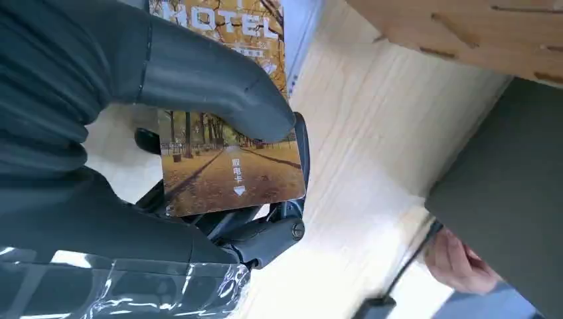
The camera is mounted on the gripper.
Query: Pixel x=348, y=245 is how far from pixel x=427, y=147? Give it in cm. Roughly is fine. Leave out the unit.
Result: 11
Query: how far is it pixel x=499, y=221 to pixel x=532, y=267
Give it in cm. Roughly is fine. Leave out the unit.
Result: 4
Query: Find the depth of pixel x=477, y=244. Give it in cm. Roughly is fine. Leave out the unit.
Result: 23
